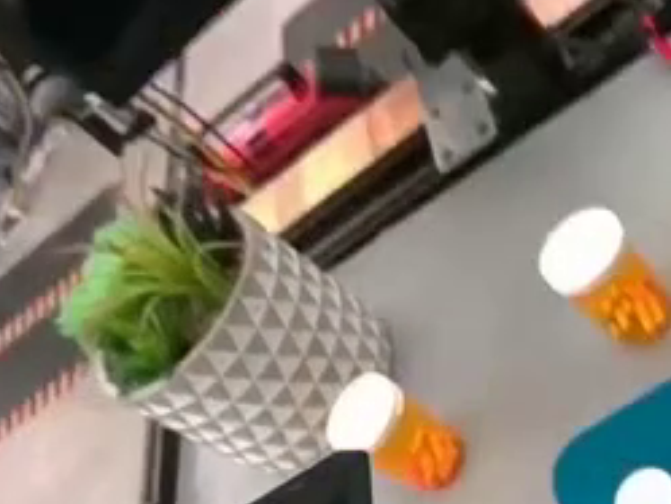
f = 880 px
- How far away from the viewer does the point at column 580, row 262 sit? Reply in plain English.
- The distance from the camera to the point at column 580, row 262 is 0.399 m.
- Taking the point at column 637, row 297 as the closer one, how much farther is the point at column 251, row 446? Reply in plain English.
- Measured from the camera, the point at column 251, row 446 sits behind the point at column 637, row 297 by 0.112 m.
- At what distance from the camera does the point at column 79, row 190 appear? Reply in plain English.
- The point at column 79, row 190 lies at roughly 3.541 m from the camera.
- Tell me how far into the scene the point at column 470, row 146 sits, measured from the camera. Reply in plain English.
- The depth of the point at column 470, row 146 is 0.594 m.
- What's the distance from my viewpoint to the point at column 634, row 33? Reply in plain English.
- Along the camera's viewing axis, the point at column 634, row 33 is 0.543 m out.
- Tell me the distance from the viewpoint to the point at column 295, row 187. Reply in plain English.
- The estimated depth of the point at column 295, row 187 from the camera is 0.742 m.
